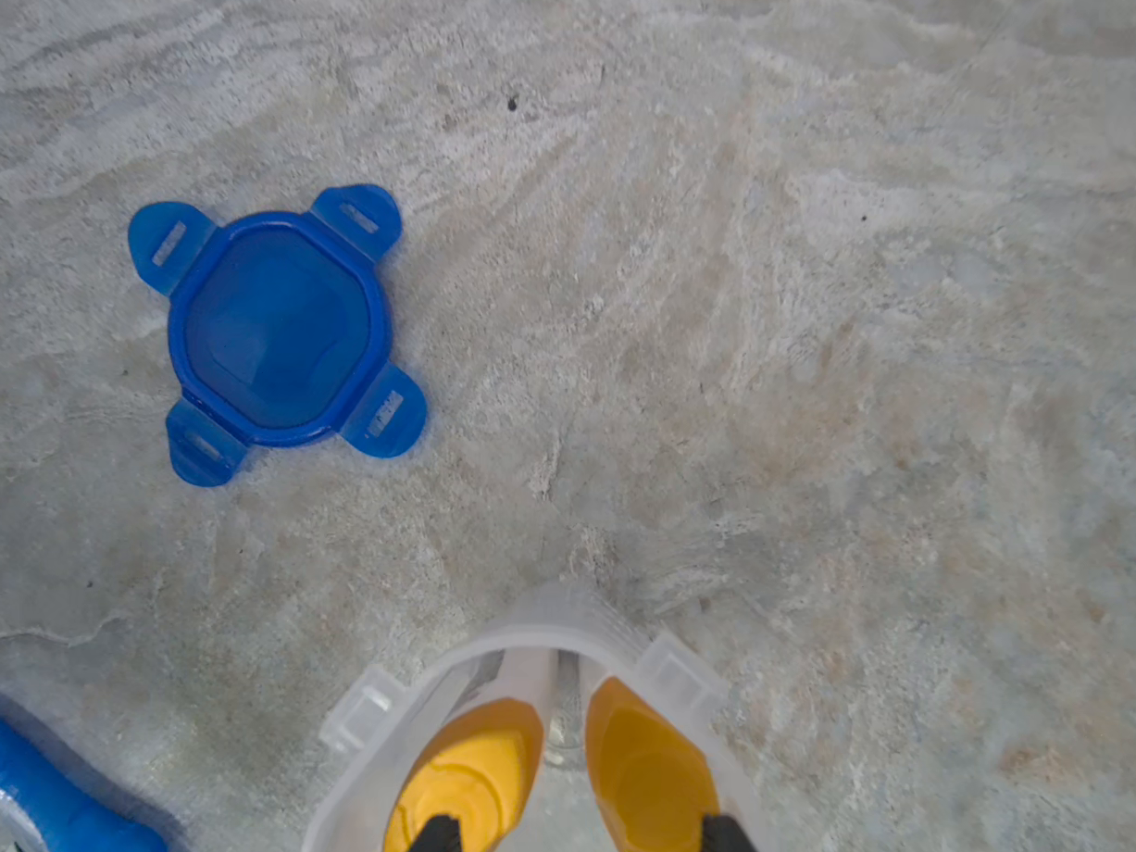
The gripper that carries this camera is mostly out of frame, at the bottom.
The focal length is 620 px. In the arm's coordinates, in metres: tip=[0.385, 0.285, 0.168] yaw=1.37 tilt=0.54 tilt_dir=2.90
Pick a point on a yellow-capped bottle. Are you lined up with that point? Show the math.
Yellow-capped bottle: pixel (474, 769)
Spot straight below the gripper: (592, 772)
Gap right in the picture ≈ -0.024 m
Gap up in the picture ≈ 0.001 m
Picture right, in the arm's axes = (cos(yaw), sin(yaw)) = (cos(1.37), sin(1.37)) = (0.199, 0.980)
Picture up, in the arm's axes = (-sin(yaw), cos(yaw)) = (-0.980, 0.199)
Move = gap right × picture right + gap up × picture up = -0.024 × (0.199, 0.980) + 0.001 × (-0.980, 0.199) = (-0.006, -0.023) m
Target = tip + move = (0.385, 0.285) + (-0.006, -0.023) = (0.379, 0.262) m
Length of the move = √((-0.006)² + (-0.023)²) = 0.024 m
Lined up (within 0.02 m)? 0.024 ≥ 0.02, so no
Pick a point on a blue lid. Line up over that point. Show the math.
Blue lid: pixel (289, 375)
Spot straight below the gripper: (592, 772)
Gap right in the picture ≈ -0.117 m
Gap up in the picture ≈ 0.105 m
Picture right, in the arm's axes = (cos(yaw), sin(yaw)) = (cos(1.37), sin(1.37)) = (0.199, 0.980)
Picture up, in the arm's axes = (-sin(yaw), cos(yaw)) = (-0.980, 0.199)
Move = gap right × picture right + gap up × picture up = -0.117 × (0.199, 0.980) + 0.105 × (-0.980, 0.199) = (-0.126, -0.094) m
Target = tip + move = (0.385, 0.285) + (-0.126, -0.094) = (0.259, 0.191) m
Length of the move = √((-0.126)² + (-0.094)²) = 0.157 m
Lined up already (within 0.02 m)? 0.157 ≥ 0.02, so no
